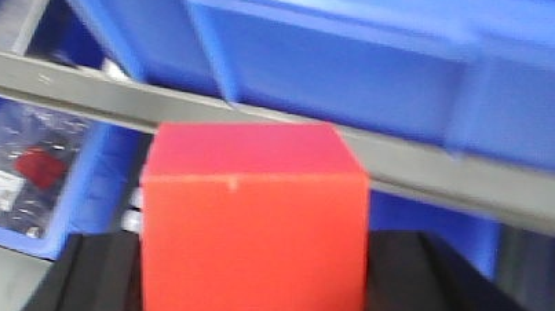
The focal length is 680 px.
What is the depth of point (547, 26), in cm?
25.8
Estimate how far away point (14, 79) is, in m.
0.511
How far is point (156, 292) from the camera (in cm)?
10.4
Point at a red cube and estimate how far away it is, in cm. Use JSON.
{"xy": [255, 247], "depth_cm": 10.3}
